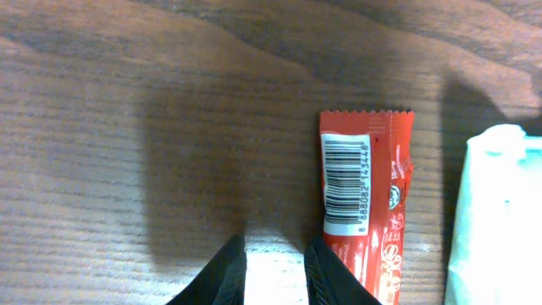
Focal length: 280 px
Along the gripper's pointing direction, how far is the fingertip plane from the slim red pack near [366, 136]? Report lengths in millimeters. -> Approx. 9 mm.
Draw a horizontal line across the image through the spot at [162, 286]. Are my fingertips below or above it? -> Above.
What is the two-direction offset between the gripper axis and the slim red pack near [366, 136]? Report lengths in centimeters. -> 3.0 cm right / 3.9 cm up.
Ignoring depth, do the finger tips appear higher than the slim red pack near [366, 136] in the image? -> No.
